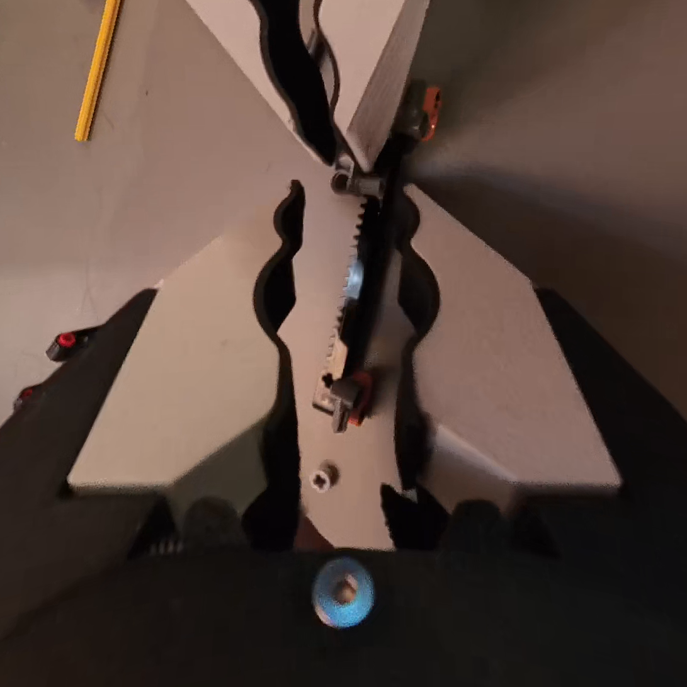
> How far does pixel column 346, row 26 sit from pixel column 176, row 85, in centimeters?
11.0 cm
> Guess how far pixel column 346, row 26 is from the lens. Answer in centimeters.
9.2 cm
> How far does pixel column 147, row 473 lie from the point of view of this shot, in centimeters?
6.8 cm
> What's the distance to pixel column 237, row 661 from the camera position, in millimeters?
51 mm
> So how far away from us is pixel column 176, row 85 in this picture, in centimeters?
17.5 cm
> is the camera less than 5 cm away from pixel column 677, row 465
No
